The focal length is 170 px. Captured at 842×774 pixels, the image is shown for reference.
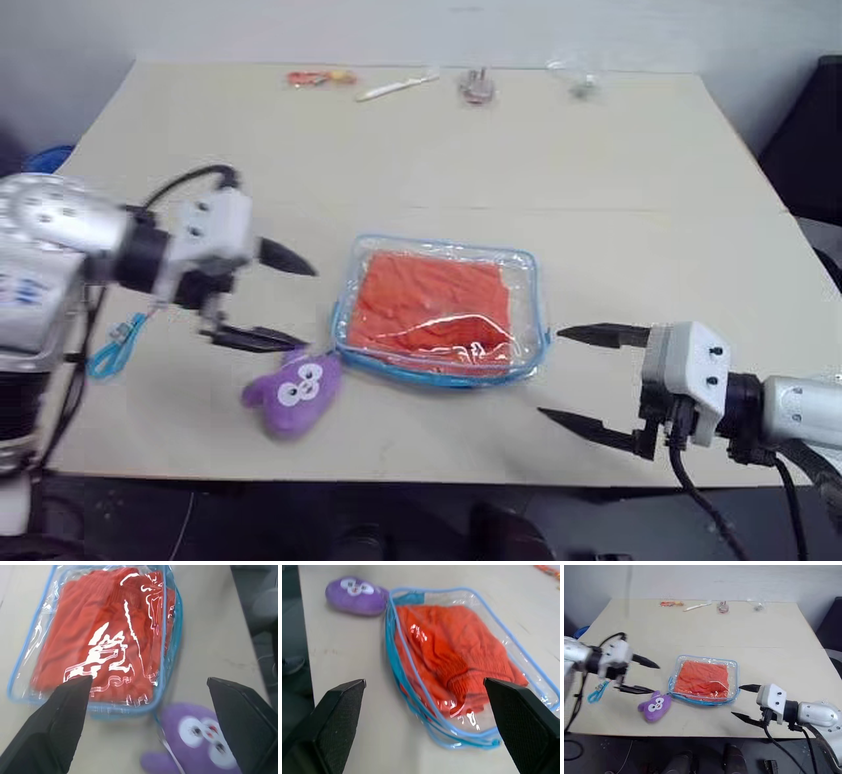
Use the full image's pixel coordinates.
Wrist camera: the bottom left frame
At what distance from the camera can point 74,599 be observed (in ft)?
0.789

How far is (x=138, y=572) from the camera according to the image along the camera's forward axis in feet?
0.824

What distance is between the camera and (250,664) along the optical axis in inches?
8.27

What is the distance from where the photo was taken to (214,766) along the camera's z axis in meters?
0.152

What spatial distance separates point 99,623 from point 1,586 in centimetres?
33.6

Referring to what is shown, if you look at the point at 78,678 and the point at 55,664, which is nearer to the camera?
the point at 78,678

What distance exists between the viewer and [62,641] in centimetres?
21.5

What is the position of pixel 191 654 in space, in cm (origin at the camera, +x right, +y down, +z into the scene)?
(6.9, -2.0, 22.2)

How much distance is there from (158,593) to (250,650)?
0.471 ft

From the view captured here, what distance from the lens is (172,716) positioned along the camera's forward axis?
0.184m

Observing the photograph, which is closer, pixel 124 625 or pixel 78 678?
pixel 78 678

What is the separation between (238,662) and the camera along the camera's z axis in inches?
8.38

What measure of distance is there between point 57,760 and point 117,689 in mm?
131

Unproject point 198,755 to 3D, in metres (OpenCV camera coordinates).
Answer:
(0.057, 0.081, 0.160)

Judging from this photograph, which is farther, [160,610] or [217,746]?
[160,610]

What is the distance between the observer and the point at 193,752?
0.532ft
